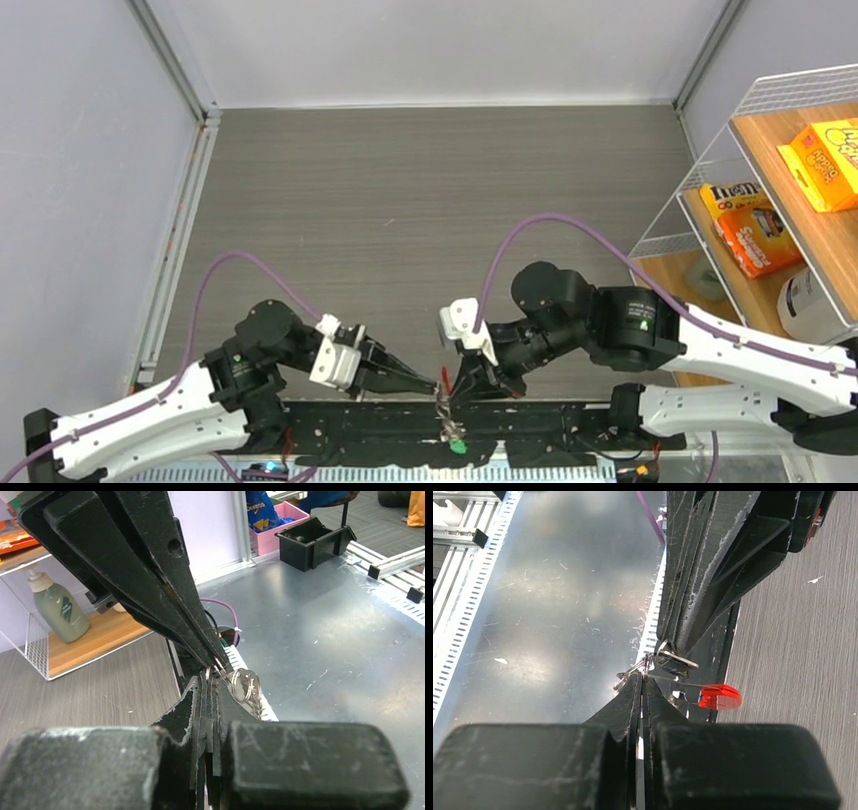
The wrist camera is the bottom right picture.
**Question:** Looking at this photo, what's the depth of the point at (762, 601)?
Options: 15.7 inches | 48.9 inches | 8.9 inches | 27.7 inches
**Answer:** 15.7 inches

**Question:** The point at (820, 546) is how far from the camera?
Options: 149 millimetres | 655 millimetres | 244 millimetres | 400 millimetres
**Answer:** 400 millimetres

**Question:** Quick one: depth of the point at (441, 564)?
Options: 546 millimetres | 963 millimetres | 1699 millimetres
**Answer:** 546 millimetres

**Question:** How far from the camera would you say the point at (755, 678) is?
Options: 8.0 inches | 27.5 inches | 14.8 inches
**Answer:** 14.8 inches

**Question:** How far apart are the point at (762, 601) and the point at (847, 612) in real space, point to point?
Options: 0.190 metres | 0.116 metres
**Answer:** 0.116 metres

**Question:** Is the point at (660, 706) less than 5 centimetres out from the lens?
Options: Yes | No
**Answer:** No

